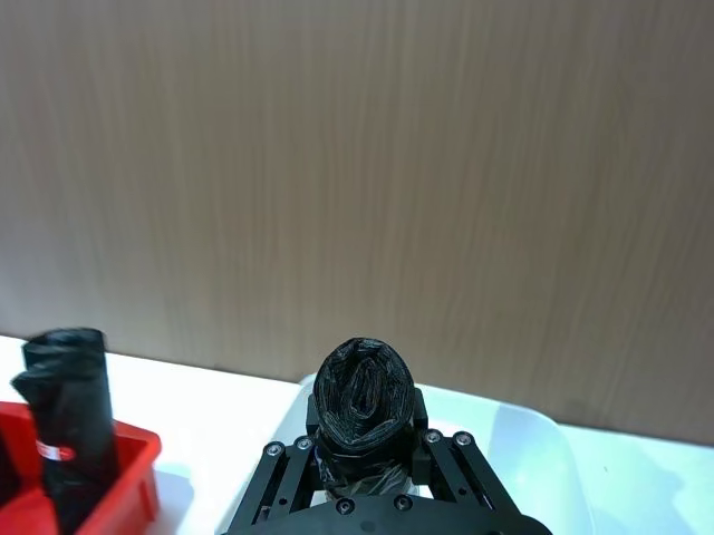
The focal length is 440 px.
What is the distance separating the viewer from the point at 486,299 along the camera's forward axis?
0.418 m

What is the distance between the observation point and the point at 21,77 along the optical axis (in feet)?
1.325

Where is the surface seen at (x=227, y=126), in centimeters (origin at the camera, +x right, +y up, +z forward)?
(-11.4, 12.6, 39.0)

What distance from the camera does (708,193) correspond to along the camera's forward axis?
1.128ft

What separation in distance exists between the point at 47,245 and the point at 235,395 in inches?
10.47

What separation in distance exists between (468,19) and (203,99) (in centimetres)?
22.8

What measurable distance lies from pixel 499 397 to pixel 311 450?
1.227ft

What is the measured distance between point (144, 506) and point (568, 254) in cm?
40.3

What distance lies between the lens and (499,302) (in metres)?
0.417

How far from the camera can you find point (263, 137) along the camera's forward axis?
38.9 centimetres

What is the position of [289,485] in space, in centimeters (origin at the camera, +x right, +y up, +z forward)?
(-1.9, -6.2, 12.4)

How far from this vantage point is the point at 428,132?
362 mm

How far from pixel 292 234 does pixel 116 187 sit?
7.28 inches

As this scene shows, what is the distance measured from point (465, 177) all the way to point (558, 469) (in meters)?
0.233

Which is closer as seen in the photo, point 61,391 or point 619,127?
point 61,391

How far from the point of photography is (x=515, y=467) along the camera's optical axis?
1.079 ft

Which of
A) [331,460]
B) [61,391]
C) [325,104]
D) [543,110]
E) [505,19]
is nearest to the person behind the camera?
[331,460]

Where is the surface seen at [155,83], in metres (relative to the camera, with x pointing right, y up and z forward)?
(-0.176, 0.164, 0.385)

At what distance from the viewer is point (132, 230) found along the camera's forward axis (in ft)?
1.490

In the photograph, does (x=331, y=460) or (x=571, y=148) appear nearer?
(x=331, y=460)

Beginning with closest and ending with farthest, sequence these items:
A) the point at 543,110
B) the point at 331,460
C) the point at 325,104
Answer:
the point at 331,460
the point at 543,110
the point at 325,104

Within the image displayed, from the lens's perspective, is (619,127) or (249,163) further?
(249,163)

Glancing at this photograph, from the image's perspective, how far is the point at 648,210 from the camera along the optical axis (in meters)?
0.357
